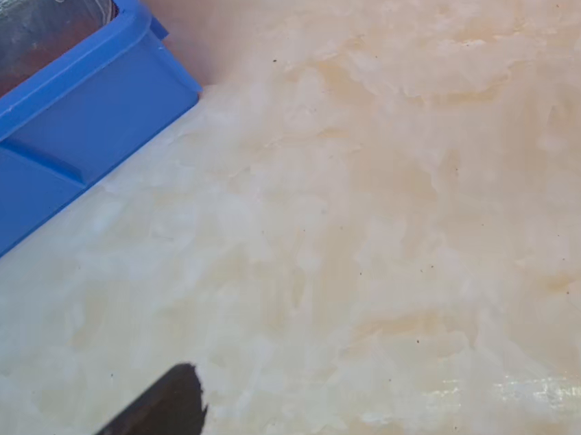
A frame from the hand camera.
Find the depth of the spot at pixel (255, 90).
364 mm.

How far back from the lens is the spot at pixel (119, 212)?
375 mm.

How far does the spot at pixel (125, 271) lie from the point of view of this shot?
358 mm.

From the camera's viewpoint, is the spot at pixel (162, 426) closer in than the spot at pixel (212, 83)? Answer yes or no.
Yes.

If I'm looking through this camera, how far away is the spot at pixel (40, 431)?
348 mm.

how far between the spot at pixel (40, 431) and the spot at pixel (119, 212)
124 mm.

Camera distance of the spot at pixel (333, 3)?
364 mm.

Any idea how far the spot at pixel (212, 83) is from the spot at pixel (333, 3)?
113 mm.

